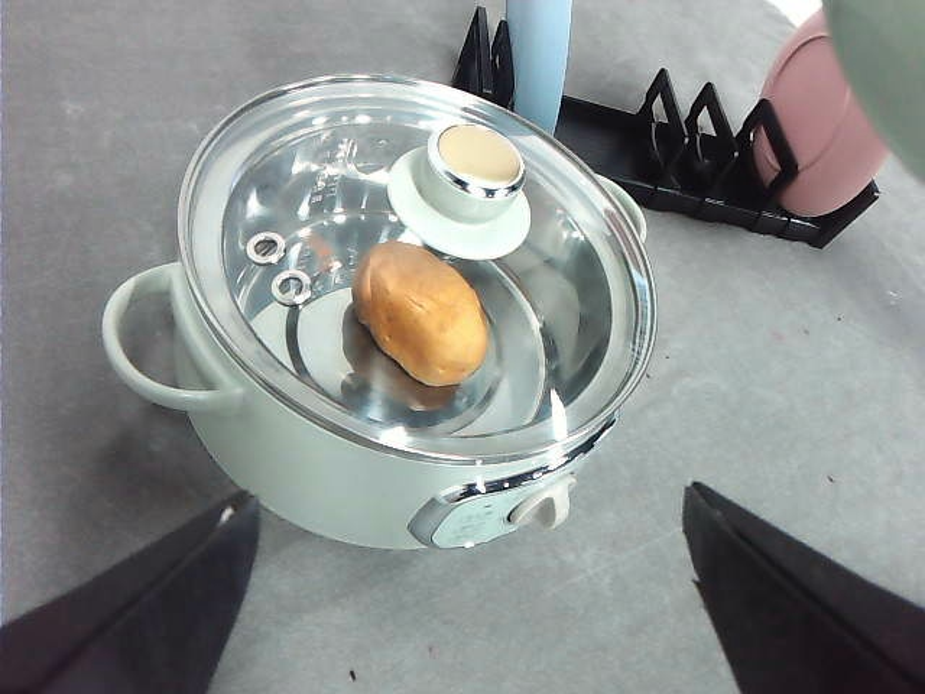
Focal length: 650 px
[INFO] the potato at 422,314 physical width: 2.4 inches
[INFO] the potato at 422,314 span: 3.5 inches
[INFO] the potato at 422,314 range from camera: 14.1 inches
